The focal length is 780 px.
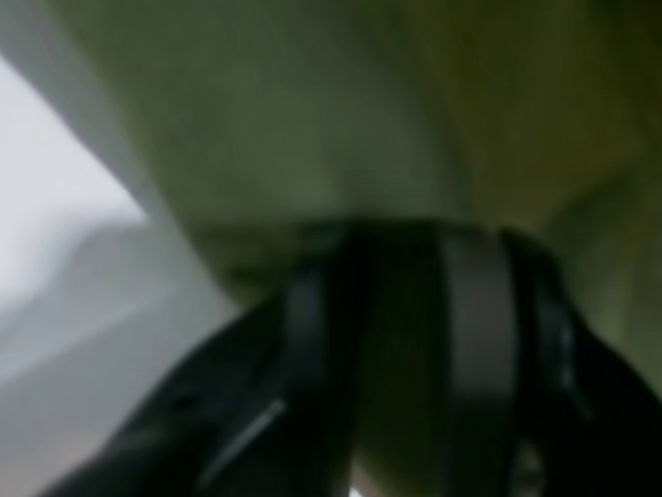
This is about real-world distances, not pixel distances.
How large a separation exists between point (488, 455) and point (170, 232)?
2.04 inches

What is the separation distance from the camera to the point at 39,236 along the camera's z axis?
0.105 m

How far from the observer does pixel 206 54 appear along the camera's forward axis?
0.351 feet

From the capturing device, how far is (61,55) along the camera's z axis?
0.347ft

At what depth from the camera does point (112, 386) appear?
4.20 inches

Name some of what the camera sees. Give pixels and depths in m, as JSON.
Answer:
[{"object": "green fabric", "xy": [344, 15], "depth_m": 0.109}]

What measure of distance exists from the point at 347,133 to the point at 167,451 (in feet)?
0.173

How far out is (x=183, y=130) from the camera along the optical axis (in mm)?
107

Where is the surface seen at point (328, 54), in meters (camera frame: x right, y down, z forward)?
(0.000, -0.026, 0.109)

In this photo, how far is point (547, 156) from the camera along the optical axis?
119 millimetres

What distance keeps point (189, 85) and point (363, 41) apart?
0.079ft

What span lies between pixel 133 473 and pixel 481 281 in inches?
1.74

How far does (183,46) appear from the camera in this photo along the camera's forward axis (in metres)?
0.107

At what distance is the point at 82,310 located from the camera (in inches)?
4.18

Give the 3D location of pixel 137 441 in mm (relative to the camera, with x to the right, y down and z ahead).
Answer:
(-19, 19, 77)
